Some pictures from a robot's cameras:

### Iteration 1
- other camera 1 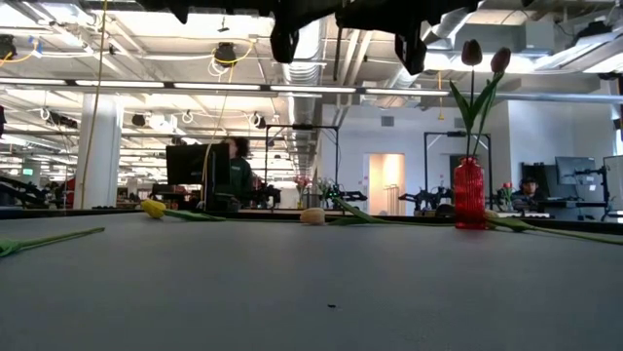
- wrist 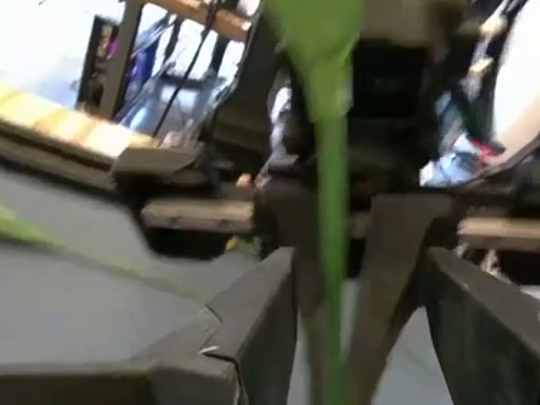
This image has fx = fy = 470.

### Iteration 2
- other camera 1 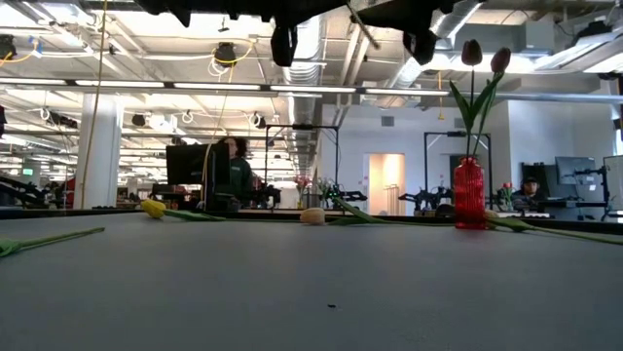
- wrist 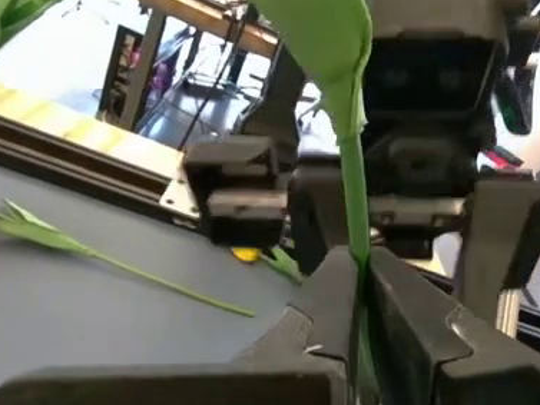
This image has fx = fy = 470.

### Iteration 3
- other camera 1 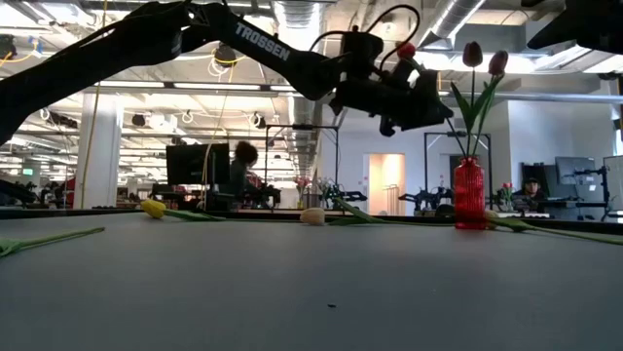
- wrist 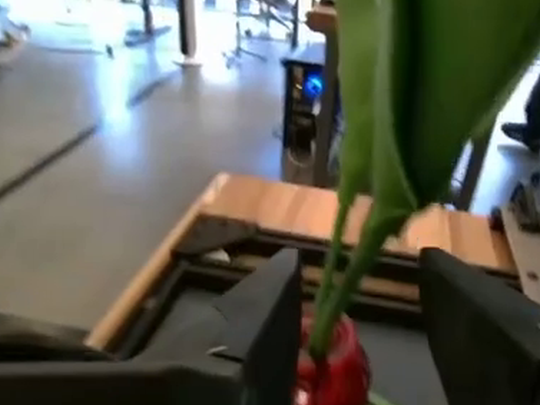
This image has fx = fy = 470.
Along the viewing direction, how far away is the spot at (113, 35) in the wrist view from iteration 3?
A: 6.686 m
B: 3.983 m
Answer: B
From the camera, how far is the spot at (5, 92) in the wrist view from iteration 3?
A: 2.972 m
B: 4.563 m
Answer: A
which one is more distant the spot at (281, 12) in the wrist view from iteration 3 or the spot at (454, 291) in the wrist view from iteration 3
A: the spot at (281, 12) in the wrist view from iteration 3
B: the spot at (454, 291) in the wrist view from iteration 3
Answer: A
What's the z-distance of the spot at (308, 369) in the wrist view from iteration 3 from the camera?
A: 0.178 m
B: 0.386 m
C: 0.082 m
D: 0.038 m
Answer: A
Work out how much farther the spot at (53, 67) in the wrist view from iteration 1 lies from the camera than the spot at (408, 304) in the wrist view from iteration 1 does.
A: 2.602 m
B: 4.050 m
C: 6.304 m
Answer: A
